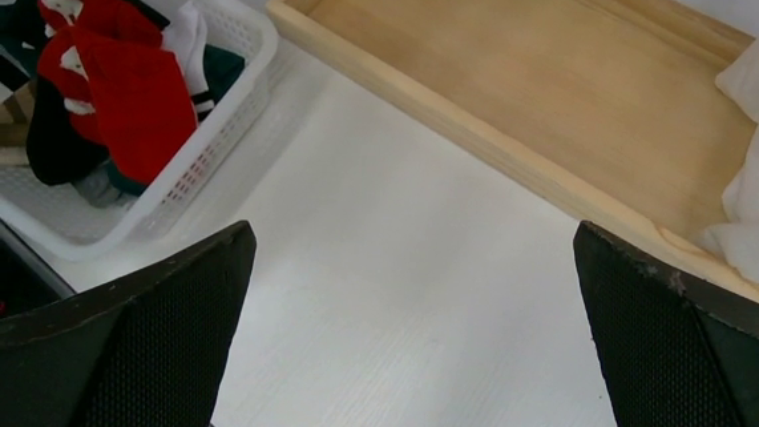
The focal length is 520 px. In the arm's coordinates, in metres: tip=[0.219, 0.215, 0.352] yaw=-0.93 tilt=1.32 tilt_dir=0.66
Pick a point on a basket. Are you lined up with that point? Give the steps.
Basket: at (226, 9)
Spot straight below the gripper: (445, 352)
Error right in the picture ≈ -0.199 m
Error up in the picture ≈ 0.297 m
Picture right, in the arm's axes = (cos(yaw), sin(yaw)) = (cos(-0.93), sin(-0.93)) = (0.598, -0.802)
Picture up, in the arm's axes = (-sin(yaw), cos(yaw)) = (0.802, 0.598)
Move = error right * picture right + error up * picture up = -0.199 * (0.598, -0.802) + 0.297 * (0.802, 0.598) = (0.119, 0.337) m
New position = tip + move = (0.219, 0.215) + (0.119, 0.337) = (0.338, 0.552) m
Length of the move = sqrt(0.119^2 + 0.337^2) = 0.357 m
Lined up (within 0.02 m)? 0.357 >= 0.02, so no
